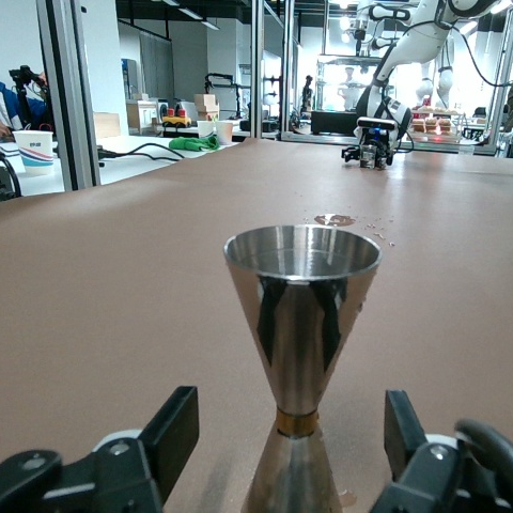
- Could you estimate how far the metal jigger @ (301, 321) is from the fingertips of the gripper?
- Approx. 70 millimeters
